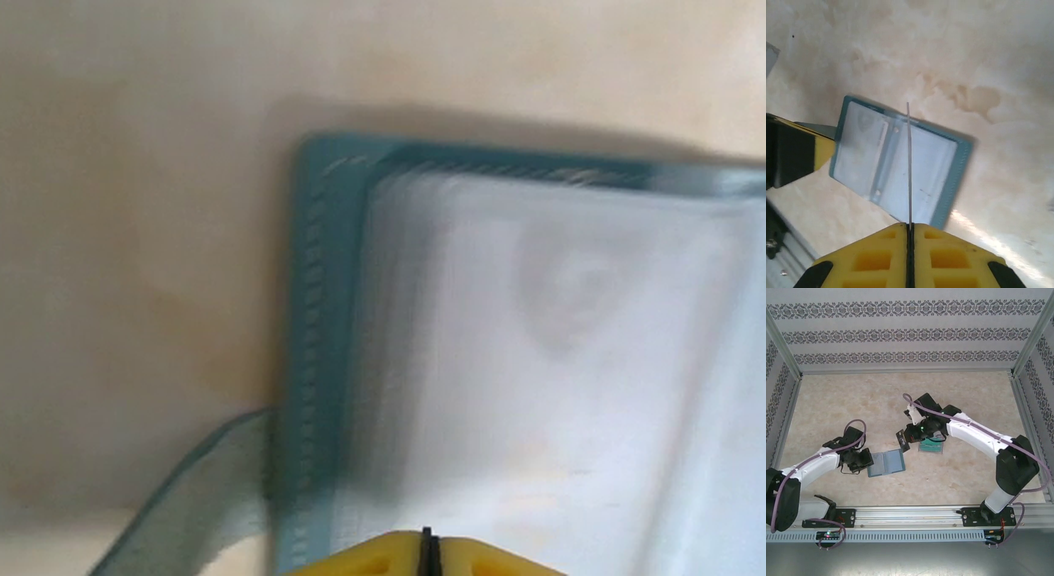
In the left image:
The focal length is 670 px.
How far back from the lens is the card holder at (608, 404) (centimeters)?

Looks like 11.1 centimeters.

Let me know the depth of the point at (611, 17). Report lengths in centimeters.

It's roughly 10.0 centimeters from the lens.

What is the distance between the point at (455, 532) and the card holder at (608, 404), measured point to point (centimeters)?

The distance is about 3.4 centimeters.

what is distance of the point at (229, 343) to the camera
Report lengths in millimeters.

Maybe 96 millimeters.

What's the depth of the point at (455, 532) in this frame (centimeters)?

It's roughly 11.0 centimeters from the lens.

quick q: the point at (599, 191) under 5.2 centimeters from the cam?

no

